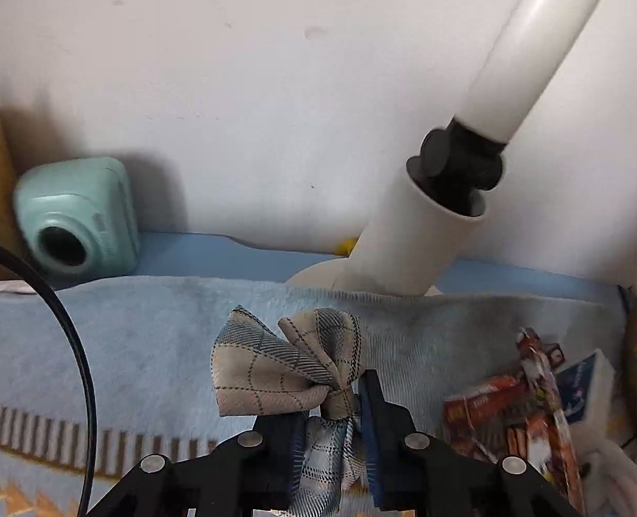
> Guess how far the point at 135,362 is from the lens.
14.2 cm.
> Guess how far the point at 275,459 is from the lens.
6.7 cm.
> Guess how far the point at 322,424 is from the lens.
9.3 cm.
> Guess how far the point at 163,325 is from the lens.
14.7 cm.
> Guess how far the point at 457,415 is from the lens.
13.3 cm.
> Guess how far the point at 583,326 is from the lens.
24.1 cm.
